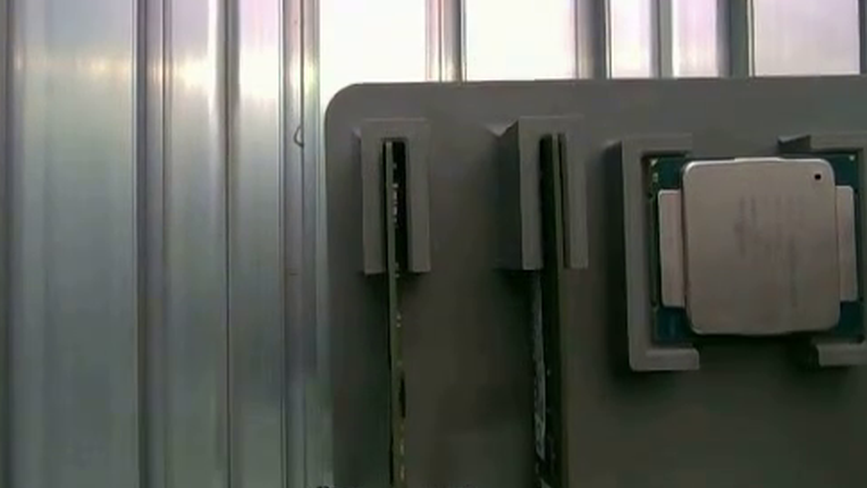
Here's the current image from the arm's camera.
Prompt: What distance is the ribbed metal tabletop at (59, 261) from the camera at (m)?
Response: Estimated at 0.188 m.

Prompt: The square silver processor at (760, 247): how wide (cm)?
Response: I'd say 3.8 cm.

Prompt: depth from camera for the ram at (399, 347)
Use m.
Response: The ram at (399, 347) sits about 0.167 m away.

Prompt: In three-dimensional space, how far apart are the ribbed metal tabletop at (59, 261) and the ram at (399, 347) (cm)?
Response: Best guess: 9.4 cm.

